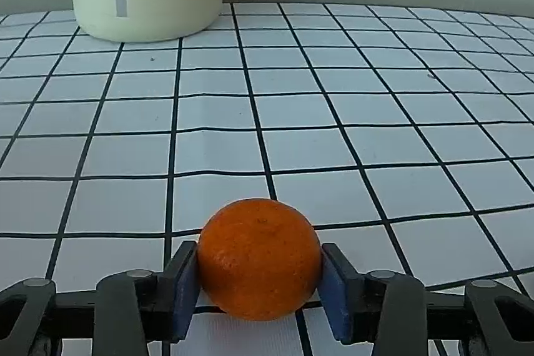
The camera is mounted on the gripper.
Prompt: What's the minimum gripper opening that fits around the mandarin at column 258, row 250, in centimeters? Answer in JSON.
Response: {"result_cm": 3.6}

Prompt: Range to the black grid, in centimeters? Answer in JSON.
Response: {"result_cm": 25.8}

